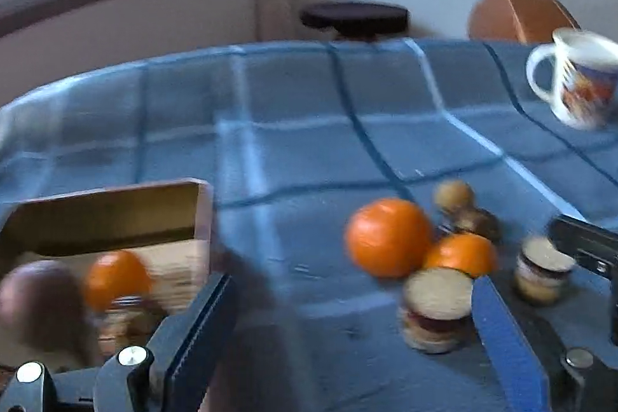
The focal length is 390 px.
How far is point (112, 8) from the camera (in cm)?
114.1
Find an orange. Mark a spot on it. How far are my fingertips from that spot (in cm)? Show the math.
Where the fingertips would meet: at (351, 275), depth: about 13.1 cm
Orange: at (389, 233), depth: about 20.0 cm
Forward = object depth - fingertip depth = 20.0 - 13.1 = 6.9 cm
Right of the fingertips: about 1.9 cm
Down from the fingertips: about -0.4 cm
Straight-line distance = sqrt(forward^2 + right^2 + down^2) = sqrt(6.9^2 + 1.9^2 + (-0.4)^2) = 7.2 cm
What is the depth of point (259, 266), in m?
0.22
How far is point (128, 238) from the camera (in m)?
0.22
